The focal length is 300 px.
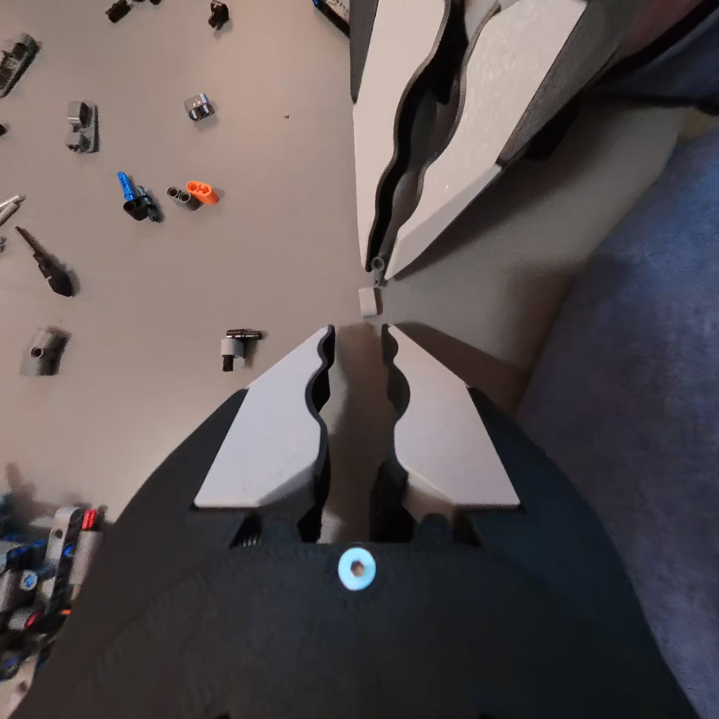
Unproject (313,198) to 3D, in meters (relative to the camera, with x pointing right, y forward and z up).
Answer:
(-0.027, 0.175, 0.093)

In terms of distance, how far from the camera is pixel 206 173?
0.181 m

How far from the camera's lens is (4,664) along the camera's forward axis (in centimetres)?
13.0

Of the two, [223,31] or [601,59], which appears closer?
[601,59]

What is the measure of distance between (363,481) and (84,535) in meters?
0.135

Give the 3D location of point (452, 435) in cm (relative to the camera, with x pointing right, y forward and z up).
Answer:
(2.4, 7.8, -2.0)

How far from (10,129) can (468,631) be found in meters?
0.339

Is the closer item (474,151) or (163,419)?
(474,151)

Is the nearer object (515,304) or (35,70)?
(515,304)

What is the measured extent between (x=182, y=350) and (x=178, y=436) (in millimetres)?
46

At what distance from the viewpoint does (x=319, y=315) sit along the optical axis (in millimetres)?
163

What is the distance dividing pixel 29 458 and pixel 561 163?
330 millimetres

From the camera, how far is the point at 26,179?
18.7 centimetres

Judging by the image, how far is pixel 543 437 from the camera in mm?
122

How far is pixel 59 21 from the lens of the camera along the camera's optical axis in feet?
0.674

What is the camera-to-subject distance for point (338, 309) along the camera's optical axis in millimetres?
163

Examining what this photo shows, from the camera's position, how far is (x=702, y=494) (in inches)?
3.07

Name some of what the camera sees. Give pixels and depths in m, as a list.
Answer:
- orange connector [202,192]: 0.170 m
